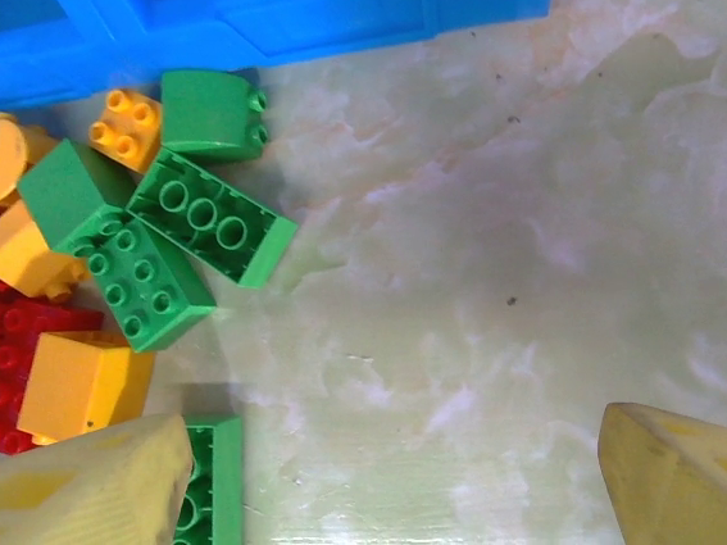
the yellow brick at 126,134 height off gripper centerline, wrist view: Up by 0.9 inches.
the green brick at 77,191 left-right relation to gripper: Left.
gripper advance to level with the smooth-faced yellow block at 89,381: 3.1 inches.
lateral gap to the green lego at 196,210: Left by 3.1 inches.
left/right shift for the smooth-faced yellow block at 89,381: Left by 4.5 inches.
left or right the yellow brick at 126,134: Left.
axial distance tip to the yellow brick at 126,134: 5.8 inches.
